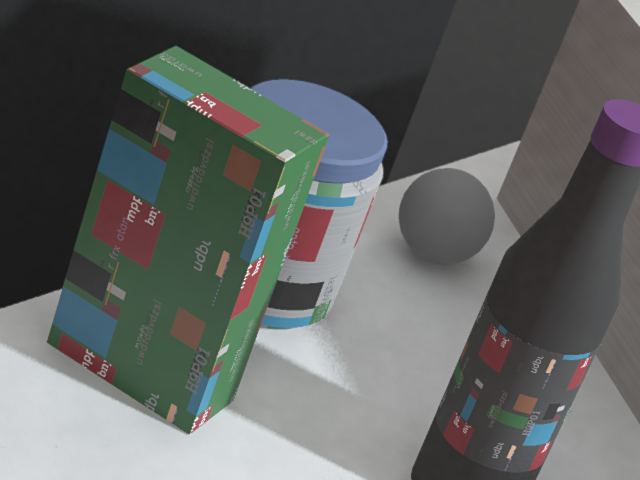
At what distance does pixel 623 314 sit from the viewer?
1.180m

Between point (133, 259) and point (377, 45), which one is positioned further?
point (377, 45)

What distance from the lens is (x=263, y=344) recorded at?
3.640ft

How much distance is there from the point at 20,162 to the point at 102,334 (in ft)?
1.885

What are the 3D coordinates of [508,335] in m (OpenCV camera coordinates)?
(0.090, 0.046, 0.977)

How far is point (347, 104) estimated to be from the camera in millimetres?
1119

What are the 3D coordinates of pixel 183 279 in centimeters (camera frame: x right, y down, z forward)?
(-6.6, 1.9, 99.2)

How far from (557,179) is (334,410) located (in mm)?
257

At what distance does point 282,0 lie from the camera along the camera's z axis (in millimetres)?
1716

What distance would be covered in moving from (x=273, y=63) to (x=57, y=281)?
0.864 ft

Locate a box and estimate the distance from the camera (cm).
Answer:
(184,236), 98.3 cm

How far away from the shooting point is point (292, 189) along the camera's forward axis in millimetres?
967

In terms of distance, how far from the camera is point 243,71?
1.735m

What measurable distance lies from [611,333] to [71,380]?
13.15 inches

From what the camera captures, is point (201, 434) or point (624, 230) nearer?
point (201, 434)

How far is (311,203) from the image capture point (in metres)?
1.072

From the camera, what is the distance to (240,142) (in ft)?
3.109

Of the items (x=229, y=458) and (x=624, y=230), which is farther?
(x=624, y=230)
